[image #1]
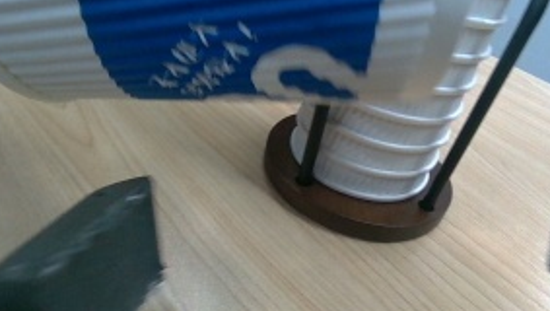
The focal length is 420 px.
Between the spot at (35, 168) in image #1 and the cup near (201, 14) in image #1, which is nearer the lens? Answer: cup near (201, 14) in image #1
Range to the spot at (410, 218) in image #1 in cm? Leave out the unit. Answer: 19.8
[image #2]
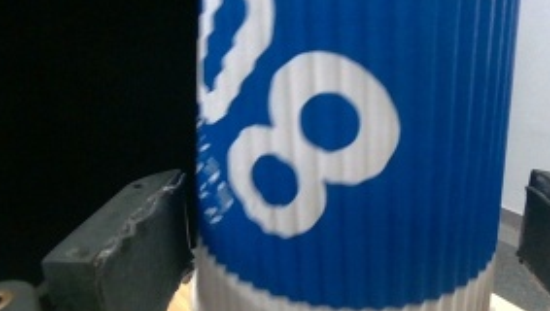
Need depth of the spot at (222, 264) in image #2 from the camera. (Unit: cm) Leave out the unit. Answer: 7.8
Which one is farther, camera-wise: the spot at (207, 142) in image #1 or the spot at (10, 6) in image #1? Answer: spot at (207, 142) in image #1
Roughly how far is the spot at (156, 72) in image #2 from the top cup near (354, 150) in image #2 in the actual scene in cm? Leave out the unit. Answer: 111.5
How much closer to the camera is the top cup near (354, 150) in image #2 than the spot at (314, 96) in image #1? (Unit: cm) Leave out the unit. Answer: 3.5
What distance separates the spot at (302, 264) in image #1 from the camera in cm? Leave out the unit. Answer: 17.8
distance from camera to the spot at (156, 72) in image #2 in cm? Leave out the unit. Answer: 111.0
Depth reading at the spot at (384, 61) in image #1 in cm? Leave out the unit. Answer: 8.1
